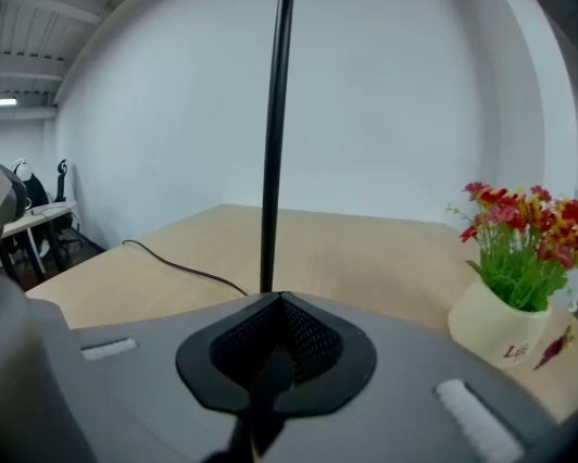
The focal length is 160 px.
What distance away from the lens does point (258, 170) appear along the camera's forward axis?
23.68 inches

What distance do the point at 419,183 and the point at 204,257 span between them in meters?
0.712

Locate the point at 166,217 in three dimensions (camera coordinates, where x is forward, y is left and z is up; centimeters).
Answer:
(78.2, 68.4, 6.3)

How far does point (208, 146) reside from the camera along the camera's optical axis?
23.75 inches

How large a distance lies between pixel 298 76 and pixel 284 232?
1.857 ft

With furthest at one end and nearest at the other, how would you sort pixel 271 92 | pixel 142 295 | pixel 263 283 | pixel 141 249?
1. pixel 141 249
2. pixel 142 295
3. pixel 263 283
4. pixel 271 92

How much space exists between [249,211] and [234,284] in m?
0.380

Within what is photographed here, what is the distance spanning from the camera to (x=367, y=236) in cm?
39.8

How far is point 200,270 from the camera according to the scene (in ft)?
0.810

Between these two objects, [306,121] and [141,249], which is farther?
[306,121]

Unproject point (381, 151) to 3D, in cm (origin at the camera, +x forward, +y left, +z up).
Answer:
(49.4, -33.0, 27.2)

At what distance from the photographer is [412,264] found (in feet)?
0.915

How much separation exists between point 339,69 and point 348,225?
559 mm

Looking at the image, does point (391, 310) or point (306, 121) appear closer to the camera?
point (391, 310)

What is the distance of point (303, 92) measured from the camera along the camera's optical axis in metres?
0.469

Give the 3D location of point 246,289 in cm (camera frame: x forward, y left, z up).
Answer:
(21.8, 5.8, -8.1)

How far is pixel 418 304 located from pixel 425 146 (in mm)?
576

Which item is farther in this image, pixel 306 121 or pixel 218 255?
pixel 306 121

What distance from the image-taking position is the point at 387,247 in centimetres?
34.5

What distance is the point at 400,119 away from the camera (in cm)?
43.8

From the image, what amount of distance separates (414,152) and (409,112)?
0.483ft

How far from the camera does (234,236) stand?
1.220 feet

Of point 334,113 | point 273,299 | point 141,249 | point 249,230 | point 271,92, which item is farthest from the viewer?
point 334,113
